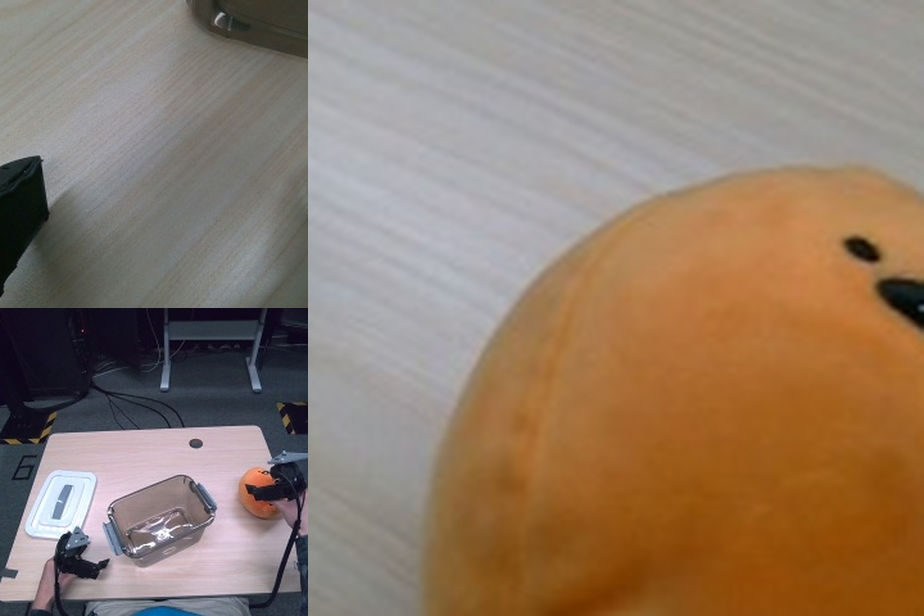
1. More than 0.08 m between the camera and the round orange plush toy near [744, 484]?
Yes.
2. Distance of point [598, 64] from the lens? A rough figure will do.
Close to 0.31 m.
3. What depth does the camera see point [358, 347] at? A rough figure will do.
About 0.25 m from the camera.
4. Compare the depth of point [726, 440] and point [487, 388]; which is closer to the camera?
Point [726, 440] is closer.
